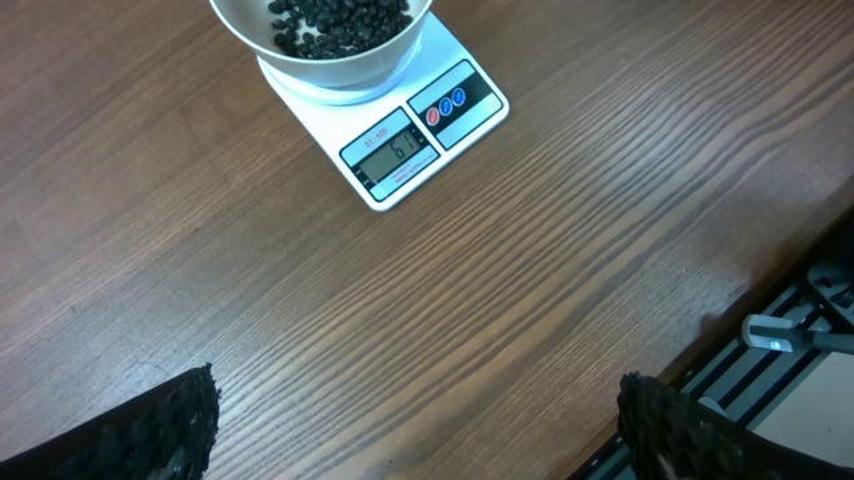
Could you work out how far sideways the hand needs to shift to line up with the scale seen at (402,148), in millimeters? left 22 millimeters
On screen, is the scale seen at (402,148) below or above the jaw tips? above
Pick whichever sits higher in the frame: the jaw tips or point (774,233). point (774,233)
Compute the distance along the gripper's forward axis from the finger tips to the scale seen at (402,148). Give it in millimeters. 289 millimeters
